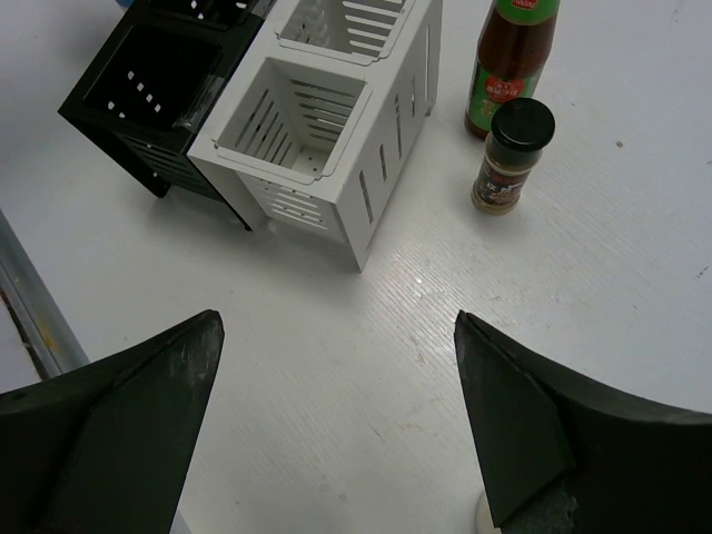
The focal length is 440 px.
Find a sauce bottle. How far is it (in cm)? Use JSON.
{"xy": [517, 32], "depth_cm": 28.9}
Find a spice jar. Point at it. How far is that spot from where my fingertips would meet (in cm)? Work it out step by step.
Where the fingertips would meet: at (337, 322), depth ≈ 14.9 cm
Spice jar: at (523, 125), depth ≈ 28.3 cm
Forward = object depth - fingertip depth = 28.3 - 14.9 = 13.4 cm
Right of the fingertips ≈ 11.5 cm
Down from the fingertips ≈ -11.3 cm
Total distance = sqrt(forward^2 + right^2 + down^2) = sqrt(13.4^2 + 11.5^2 + (-11.3)^2) = 21.0 cm
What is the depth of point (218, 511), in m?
0.33
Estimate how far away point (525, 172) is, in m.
0.31
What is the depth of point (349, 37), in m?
0.37
